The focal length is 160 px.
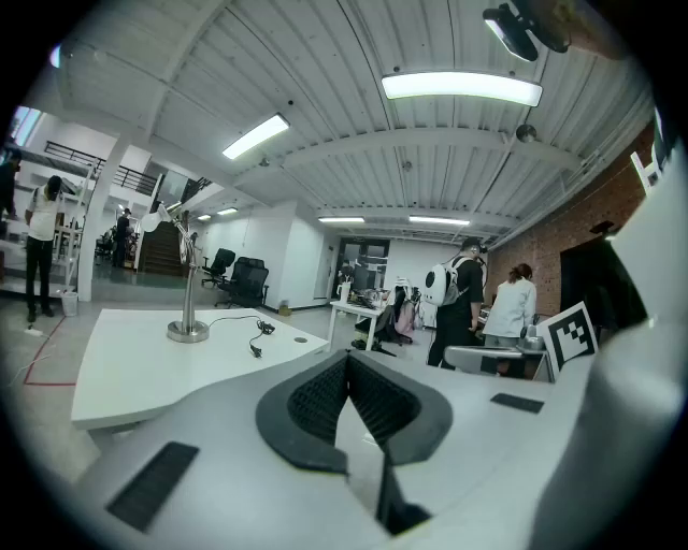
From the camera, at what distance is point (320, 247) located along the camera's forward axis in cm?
492.9

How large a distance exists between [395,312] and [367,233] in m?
3.609

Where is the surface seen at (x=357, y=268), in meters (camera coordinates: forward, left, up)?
(2.244, -0.192, 0.065)

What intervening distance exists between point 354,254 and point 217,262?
422.3 centimetres

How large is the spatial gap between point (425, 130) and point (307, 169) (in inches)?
78.68

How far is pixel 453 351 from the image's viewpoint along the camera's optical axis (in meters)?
0.183

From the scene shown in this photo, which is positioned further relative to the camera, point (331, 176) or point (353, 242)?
point (353, 242)

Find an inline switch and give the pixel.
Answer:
(256,346)

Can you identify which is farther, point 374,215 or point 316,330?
point 374,215

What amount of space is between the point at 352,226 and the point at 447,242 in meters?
2.812

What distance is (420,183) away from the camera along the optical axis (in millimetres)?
2406

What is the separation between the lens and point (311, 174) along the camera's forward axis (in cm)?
273.2

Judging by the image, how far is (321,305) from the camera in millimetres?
5375

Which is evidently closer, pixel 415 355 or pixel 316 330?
pixel 415 355

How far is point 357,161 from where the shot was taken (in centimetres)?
222.8

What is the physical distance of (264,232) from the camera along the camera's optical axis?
404.8cm

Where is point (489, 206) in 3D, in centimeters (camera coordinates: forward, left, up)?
(238.6, -284.3, 128.8)

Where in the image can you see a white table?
[117,371]

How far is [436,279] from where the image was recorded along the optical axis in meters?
1.420
